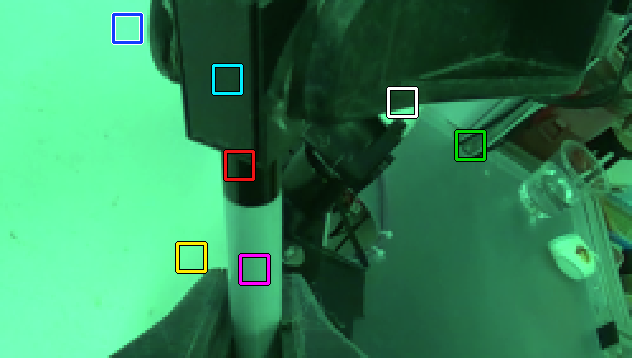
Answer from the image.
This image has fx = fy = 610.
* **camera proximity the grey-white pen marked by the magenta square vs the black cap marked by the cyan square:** black cap
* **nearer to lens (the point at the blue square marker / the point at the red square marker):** point at the red square marker
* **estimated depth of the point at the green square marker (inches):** 35.4
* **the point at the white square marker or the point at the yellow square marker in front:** point at the white square marker
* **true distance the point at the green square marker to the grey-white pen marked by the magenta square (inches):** 32.9
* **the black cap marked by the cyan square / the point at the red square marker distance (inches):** 0.6
